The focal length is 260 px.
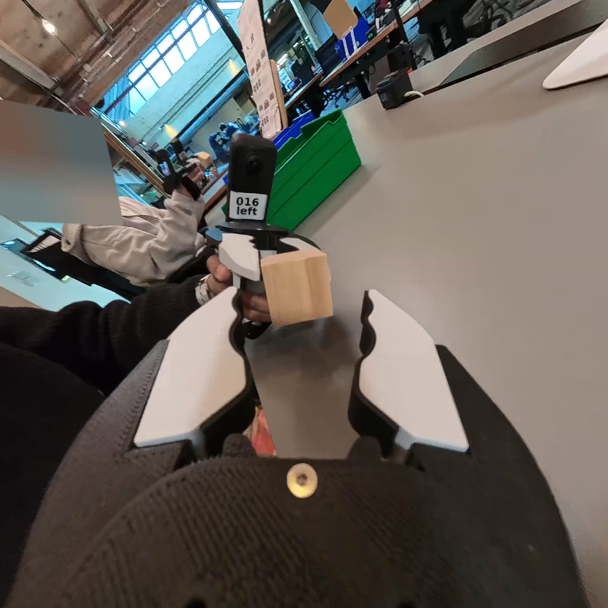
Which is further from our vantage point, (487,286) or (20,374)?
(20,374)

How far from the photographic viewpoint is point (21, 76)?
369.5 centimetres

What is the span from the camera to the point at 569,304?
0.503 feet

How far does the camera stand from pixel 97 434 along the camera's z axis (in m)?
0.061

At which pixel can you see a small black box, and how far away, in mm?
(395, 89), 565 mm

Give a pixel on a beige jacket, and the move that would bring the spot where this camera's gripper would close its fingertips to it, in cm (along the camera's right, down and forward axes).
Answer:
(141, 237), offset (-57.7, -23.1, 76.2)

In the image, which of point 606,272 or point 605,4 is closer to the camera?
point 606,272

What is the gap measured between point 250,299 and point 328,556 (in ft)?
0.746

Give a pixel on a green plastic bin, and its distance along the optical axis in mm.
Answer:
(312, 171), 473 mm

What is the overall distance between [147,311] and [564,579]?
423 mm

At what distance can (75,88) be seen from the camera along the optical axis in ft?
14.365

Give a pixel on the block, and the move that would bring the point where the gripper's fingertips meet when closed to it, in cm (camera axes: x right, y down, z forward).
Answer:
[296, 289], offset (-0.4, -0.1, 0.3)

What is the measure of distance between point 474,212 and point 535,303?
121 millimetres

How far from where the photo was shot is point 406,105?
0.568m

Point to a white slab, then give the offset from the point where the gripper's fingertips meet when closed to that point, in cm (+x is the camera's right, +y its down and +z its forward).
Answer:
(575, 59), offset (30.6, -26.8, 14.1)

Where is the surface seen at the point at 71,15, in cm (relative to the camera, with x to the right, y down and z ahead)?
(-335.9, -415.4, 367.9)

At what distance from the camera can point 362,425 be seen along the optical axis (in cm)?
7.5

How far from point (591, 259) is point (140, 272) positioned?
109.0 centimetres

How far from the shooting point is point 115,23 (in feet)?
13.622

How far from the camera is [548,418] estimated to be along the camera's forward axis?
0.129 meters

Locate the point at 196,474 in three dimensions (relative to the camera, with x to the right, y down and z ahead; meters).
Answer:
(-0.021, 0.034, 0.051)

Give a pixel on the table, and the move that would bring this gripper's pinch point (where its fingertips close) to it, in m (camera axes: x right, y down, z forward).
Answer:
(460, 263), offset (0.135, -0.028, 0.074)

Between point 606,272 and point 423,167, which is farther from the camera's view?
point 423,167
